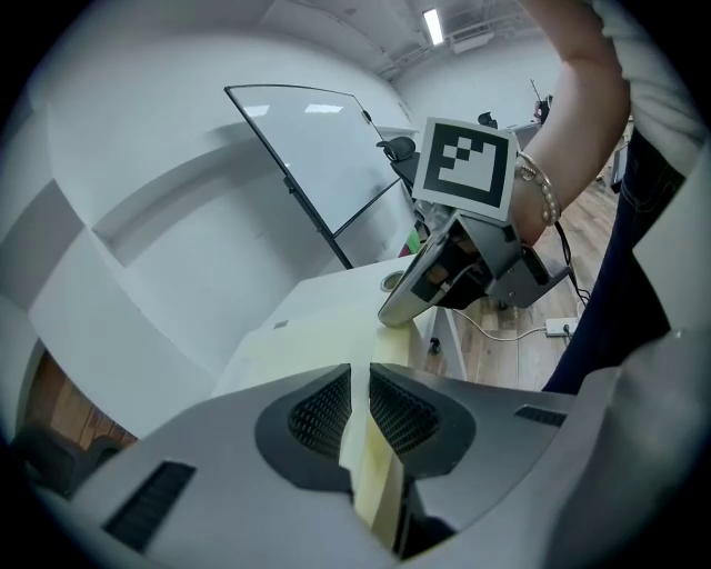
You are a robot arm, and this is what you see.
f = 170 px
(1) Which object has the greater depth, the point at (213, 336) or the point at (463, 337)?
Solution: The point at (463, 337).
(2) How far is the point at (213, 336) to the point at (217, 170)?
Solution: Roughly 0.798 m.
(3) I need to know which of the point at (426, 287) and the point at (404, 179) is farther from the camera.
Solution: The point at (404, 179).
